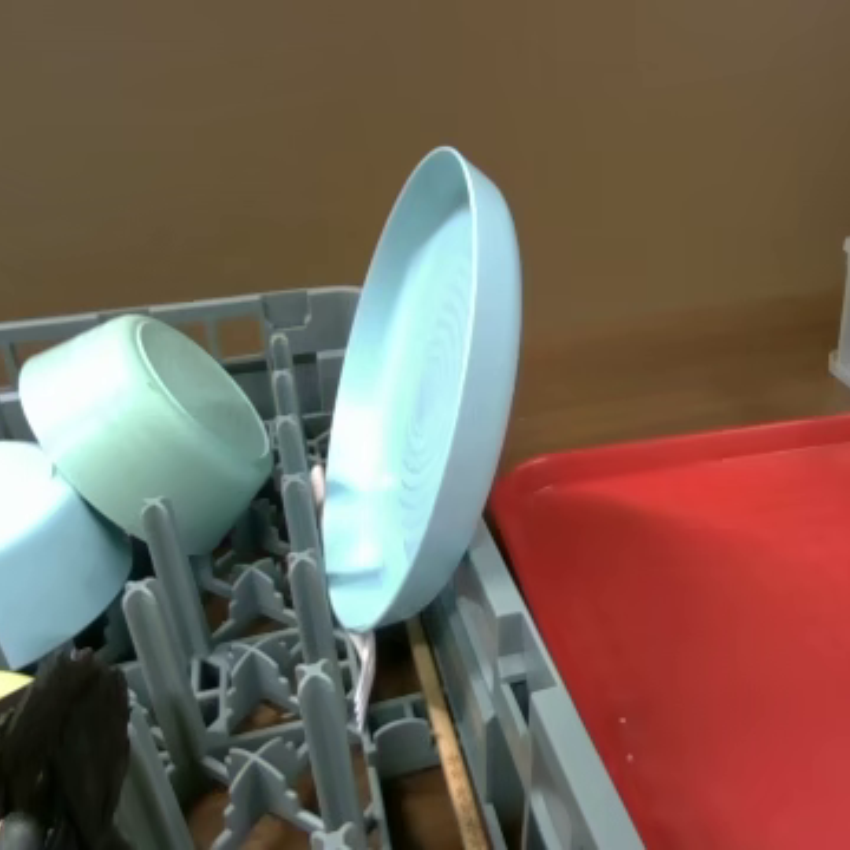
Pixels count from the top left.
(1) Along the approach axis only, how far from the fingertips to the red tray at (x=744, y=558)?
Solution: ~25.2cm
(2) Which way and how far, horizontally and vertically, to line the fingers up with the thin wooden stick at (x=466, y=806)?
Solution: left 1.0cm, then down 15.4cm
(3) Relative to the hand, does the red tray at (x=744, y=558) fall on the left or right?
Solution: right
(4) After going 20cm forward, am I still short of the thin wooden stick at (x=466, y=806)? Reply YES or NO.
Solution: NO
